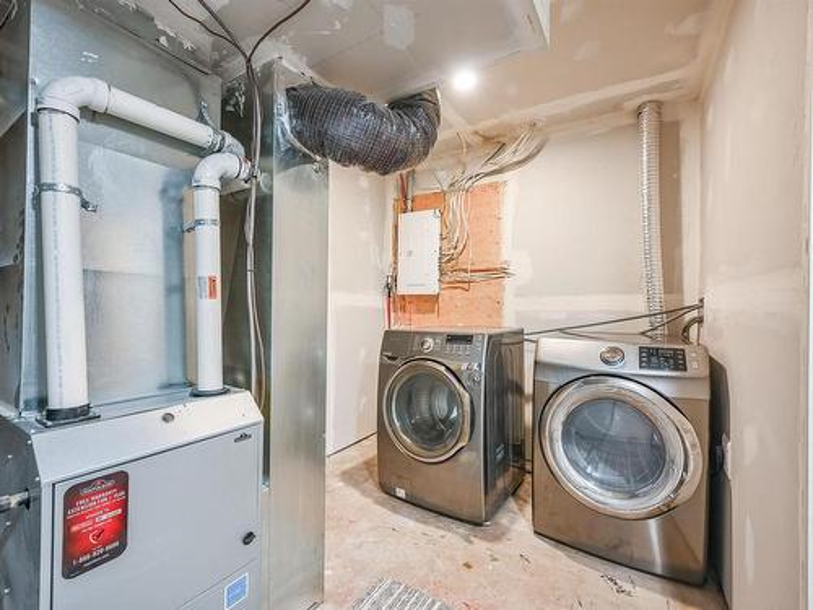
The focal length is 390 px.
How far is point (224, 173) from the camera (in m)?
1.11
